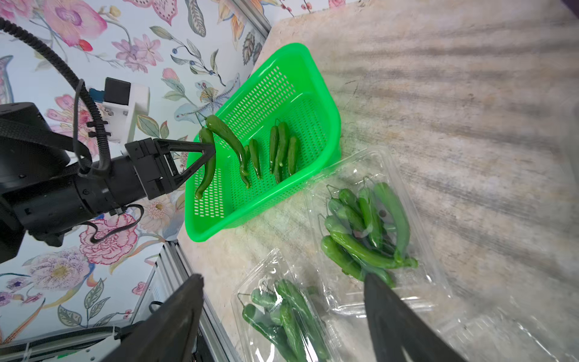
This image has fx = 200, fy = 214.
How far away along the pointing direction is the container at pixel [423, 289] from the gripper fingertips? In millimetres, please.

Approx. 98 mm

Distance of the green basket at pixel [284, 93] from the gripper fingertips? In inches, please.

Approx. 16.3 in

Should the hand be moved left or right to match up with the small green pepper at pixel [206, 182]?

Left

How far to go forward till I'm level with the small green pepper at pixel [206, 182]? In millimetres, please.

Approx. 278 mm

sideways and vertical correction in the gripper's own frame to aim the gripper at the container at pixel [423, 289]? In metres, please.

0.168 m to the right, 0.137 m down

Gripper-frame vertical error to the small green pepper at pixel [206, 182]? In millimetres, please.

102 mm down

